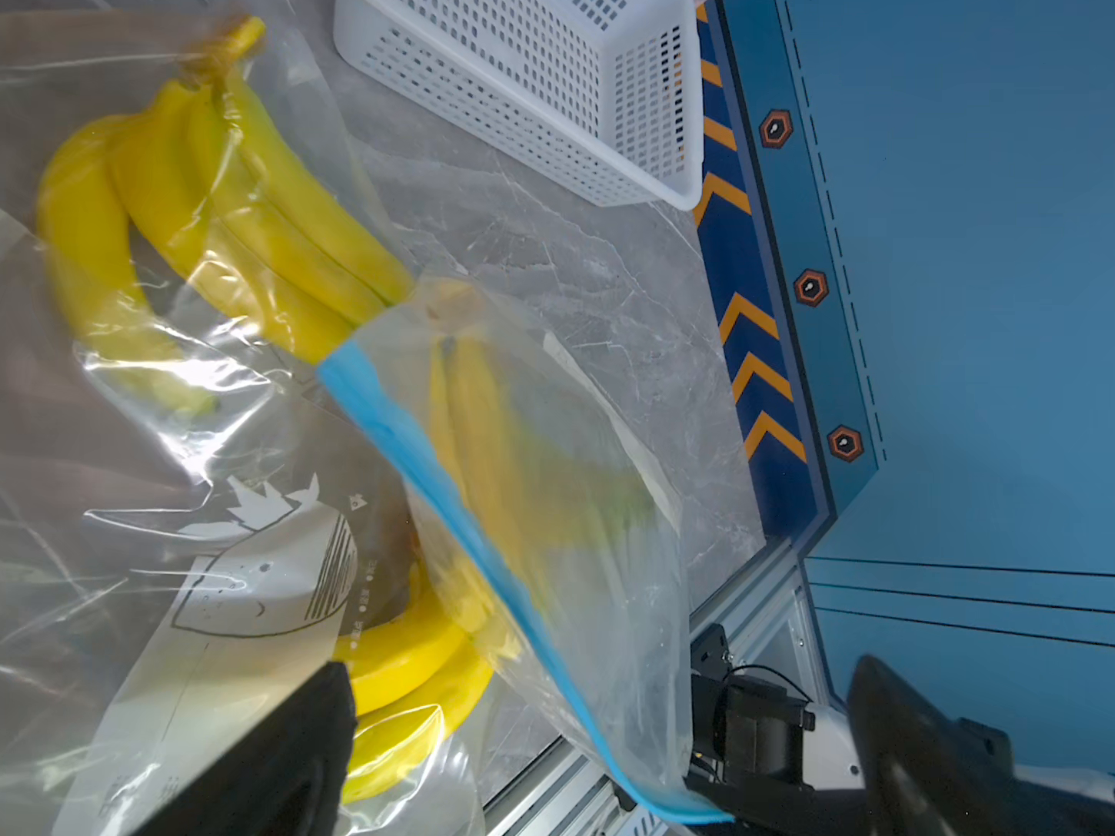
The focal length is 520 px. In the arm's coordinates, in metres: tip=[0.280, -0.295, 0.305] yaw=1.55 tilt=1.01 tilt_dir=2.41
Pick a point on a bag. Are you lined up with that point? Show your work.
Bag: pixel (60, 708)
Where the gripper would land, going straight down: (258, 582)
Error right in the image ~ -0.060 m
Error up in the image ~ -0.051 m
Image right, in the arm's axes = (cos(yaw), sin(yaw)) = (cos(1.55), sin(1.55)) = (0.021, 1.000)
Image up, in the arm's axes = (-sin(yaw), cos(yaw)) = (-1.000, 0.021)
Move = error right * image right + error up * image up = -0.060 * (0.021, 1.000) + (-0.051) * (-1.000, 0.021) = (0.050, -0.061) m
Goal = tip + move = (0.280, -0.295) + (0.050, -0.061) = (0.330, -0.356) m
Length of the move = sqrt(0.050**2 + (-0.061)**2) = 0.079 m
Lined up (within 0.02 m)? 0.079 >= 0.02, so no
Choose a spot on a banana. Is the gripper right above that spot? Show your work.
Banana: pixel (398, 734)
Where the gripper would land, going straight down: (258, 582)
Error right in the image ~ 0.060 m
Error up in the image ~ -0.069 m
Image right, in the arm's axes = (cos(yaw), sin(yaw)) = (cos(1.55), sin(1.55)) = (0.021, 1.000)
Image up, in the arm's axes = (-sin(yaw), cos(yaw)) = (-1.000, 0.021)
Move = error right * image right + error up * image up = 0.060 * (0.021, 1.000) + (-0.069) * (-1.000, 0.021) = (0.070, 0.059) m
Goal = tip + move = (0.280, -0.295) + (0.070, 0.059) = (0.350, -0.236) m
Length of the move = sqrt(0.070**2 + 0.059**2) = 0.092 m
Lined up (within 0.02 m)? 0.092 >= 0.02, so no
